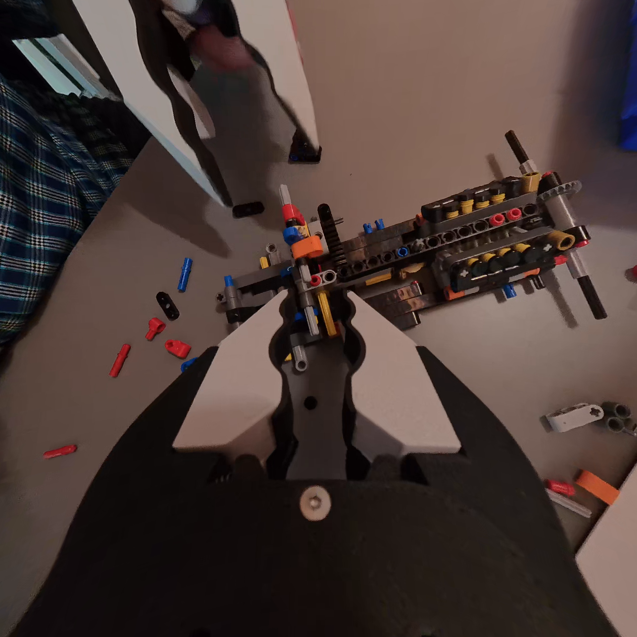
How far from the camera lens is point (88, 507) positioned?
0.171 feet

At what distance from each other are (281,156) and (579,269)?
0.656 feet

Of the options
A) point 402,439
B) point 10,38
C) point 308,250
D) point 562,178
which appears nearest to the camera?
point 402,439

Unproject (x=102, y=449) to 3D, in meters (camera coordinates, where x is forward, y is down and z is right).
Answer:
(0.184, 0.090, -0.149)

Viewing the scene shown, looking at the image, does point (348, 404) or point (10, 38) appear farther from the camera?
point (10, 38)

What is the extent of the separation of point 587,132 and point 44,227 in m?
0.380

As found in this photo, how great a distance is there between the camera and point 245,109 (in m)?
0.214

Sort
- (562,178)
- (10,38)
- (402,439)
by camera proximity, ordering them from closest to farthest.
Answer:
(402,439) < (562,178) < (10,38)

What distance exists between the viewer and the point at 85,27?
11.8 cm

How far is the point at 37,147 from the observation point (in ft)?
0.658

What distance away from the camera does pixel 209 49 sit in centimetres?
16.5

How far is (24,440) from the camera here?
0.640 feet

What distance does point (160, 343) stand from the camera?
0.191 meters

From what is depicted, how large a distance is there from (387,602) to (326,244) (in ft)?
0.482

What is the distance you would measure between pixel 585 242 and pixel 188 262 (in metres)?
0.236

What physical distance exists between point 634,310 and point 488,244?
0.095 meters

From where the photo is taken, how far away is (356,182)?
0.616 feet

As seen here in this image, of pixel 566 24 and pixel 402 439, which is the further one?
pixel 566 24

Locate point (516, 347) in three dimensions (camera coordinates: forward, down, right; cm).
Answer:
(15.4, 1.7, 11.4)

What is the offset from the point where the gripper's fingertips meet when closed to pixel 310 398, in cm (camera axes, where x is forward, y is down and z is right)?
(1.3, 6.5, -0.5)

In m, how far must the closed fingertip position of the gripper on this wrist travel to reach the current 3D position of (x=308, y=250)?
0.027

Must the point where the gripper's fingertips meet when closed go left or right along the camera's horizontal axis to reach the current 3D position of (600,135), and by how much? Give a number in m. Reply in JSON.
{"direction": "right", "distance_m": 0.174}

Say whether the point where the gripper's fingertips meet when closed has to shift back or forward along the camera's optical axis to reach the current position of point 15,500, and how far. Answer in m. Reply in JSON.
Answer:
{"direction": "forward", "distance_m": 0.035}

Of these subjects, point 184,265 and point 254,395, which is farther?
point 184,265

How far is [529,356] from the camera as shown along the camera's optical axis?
0.152m

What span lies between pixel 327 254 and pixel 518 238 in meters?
0.097

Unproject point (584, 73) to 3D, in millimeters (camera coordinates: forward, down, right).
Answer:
(173, -159, 172)
